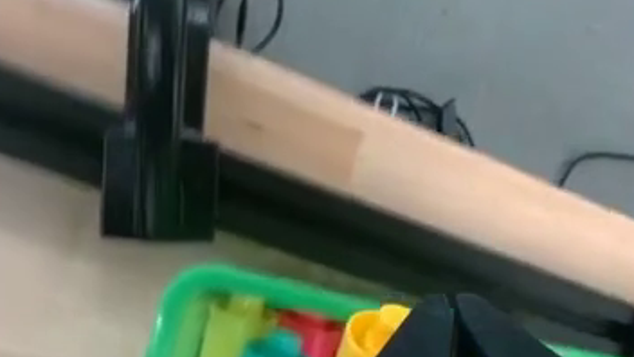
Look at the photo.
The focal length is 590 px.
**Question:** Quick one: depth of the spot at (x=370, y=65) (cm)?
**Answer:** 98.4 centimeters.

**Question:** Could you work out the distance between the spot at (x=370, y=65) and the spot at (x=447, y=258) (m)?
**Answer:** 0.851 meters.

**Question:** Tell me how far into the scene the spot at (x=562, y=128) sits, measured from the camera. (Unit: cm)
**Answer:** 103.0 centimeters.

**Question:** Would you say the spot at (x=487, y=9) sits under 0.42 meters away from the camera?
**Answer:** Nope.

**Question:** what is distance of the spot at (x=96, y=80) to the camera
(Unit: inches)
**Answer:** 6.5 inches.

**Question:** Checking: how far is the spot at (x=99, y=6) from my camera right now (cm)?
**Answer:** 16.5 centimeters.

